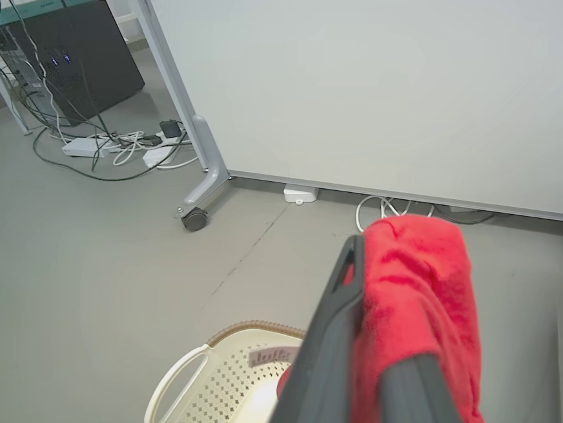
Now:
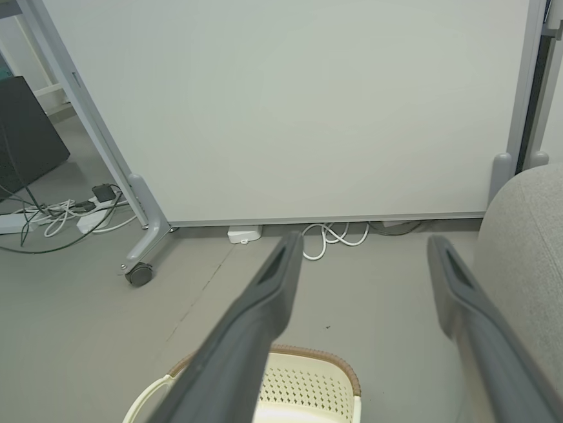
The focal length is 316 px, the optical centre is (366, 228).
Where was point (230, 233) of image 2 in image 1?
[286, 191]
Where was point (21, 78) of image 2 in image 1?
[104, 2]
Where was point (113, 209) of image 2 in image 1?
[177, 146]
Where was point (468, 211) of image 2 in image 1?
[557, 212]
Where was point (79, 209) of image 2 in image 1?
[146, 142]
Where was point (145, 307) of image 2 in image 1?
[196, 255]
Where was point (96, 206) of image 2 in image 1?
[162, 141]
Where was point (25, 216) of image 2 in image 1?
[97, 142]
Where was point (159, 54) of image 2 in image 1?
out of view
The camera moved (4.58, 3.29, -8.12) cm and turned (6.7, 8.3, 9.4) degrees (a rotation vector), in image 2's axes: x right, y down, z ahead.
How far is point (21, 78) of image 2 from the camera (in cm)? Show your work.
Match in image 1: (104, 2)
Lens distortion: too large to triangulate
Depth by eye ≈ 145.5 cm
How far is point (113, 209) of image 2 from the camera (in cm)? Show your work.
Match in image 1: (177, 146)
Lens distortion: small
Without the rotation = (177, 146) rotated by (-6.7, -8.3, -9.4) degrees = (104, 216)
Parallax in x = 104 - 113 = -9 px, too small to triangulate
Depth by eye ≈ 118.2 cm
